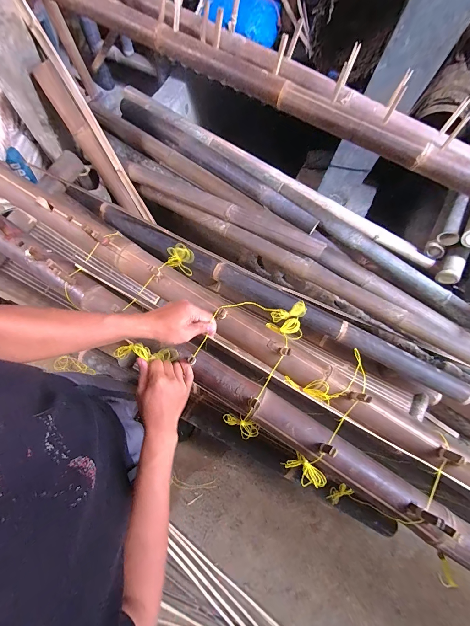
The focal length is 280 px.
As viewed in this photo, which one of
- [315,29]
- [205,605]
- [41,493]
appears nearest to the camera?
[41,493]

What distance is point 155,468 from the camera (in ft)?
1.326

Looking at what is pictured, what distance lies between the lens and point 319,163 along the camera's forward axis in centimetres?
191.5

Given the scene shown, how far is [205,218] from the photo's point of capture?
1329 millimetres

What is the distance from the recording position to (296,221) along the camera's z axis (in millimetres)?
1303

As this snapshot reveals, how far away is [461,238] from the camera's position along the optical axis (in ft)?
3.851

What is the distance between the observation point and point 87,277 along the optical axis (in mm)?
586

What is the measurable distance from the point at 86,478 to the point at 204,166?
1386mm

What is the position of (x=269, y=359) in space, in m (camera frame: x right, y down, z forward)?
(0.069, 0.098, 0.562)

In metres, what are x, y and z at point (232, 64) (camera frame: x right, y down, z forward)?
(-0.009, -0.678, 0.834)

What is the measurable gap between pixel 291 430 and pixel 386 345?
68.9 centimetres

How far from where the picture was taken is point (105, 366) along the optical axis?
1.062 metres

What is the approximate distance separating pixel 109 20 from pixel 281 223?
82.9 centimetres

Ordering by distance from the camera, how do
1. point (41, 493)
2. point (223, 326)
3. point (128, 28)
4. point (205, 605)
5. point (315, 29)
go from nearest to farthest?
point (41, 493), point (223, 326), point (128, 28), point (205, 605), point (315, 29)

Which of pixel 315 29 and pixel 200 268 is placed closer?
pixel 200 268

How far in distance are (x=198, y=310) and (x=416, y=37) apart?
1.318 meters

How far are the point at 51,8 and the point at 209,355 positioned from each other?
1696mm

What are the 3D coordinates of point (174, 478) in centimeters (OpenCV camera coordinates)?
(-30.8, 84.6, 130.7)

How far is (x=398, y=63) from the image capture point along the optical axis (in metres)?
1.170

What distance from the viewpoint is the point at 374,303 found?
1119 millimetres

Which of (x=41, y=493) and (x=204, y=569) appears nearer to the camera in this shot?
(x=41, y=493)

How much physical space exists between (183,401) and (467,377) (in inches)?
52.54
